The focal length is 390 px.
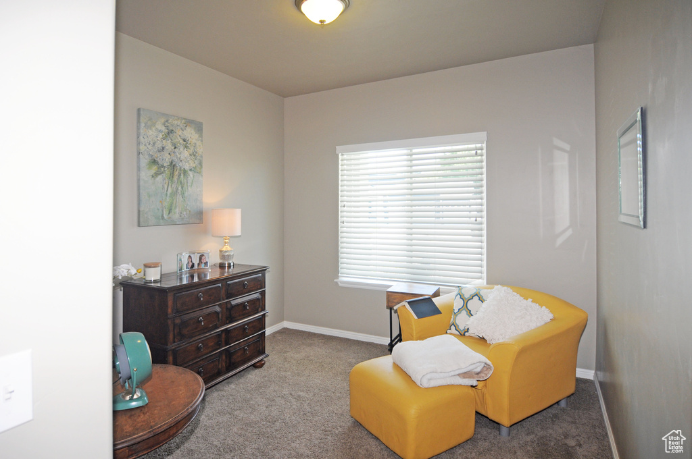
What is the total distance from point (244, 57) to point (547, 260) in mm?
3301

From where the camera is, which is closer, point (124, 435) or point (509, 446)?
point (124, 435)

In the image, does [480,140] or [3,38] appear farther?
[480,140]

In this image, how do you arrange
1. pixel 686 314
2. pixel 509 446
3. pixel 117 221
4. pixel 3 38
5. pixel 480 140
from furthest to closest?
1. pixel 480 140
2. pixel 117 221
3. pixel 509 446
4. pixel 686 314
5. pixel 3 38

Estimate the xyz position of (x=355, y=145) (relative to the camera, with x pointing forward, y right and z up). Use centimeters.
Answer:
(433, 11, 94)

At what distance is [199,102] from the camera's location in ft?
12.2

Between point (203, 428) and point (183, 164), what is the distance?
7.23 ft

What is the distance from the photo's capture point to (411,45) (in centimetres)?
330

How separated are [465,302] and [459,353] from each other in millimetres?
815

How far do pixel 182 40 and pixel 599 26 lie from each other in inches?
128

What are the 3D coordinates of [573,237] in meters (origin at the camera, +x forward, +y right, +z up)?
(3.37, 1.97, -0.07)

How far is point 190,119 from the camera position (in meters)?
3.61

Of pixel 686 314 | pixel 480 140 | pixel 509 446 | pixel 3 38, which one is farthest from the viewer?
pixel 480 140

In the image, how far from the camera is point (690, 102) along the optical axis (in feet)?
3.66

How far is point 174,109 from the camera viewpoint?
3475 mm

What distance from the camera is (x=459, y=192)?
12.5 feet

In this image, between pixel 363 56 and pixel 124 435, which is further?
pixel 363 56

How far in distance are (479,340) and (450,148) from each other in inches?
75.9

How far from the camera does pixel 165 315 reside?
108 inches

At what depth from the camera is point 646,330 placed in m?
1.60

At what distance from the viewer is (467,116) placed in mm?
3773

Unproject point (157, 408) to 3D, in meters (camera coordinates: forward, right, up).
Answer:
(1.51, -0.74, -0.70)

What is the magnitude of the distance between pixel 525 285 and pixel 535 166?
3.56ft
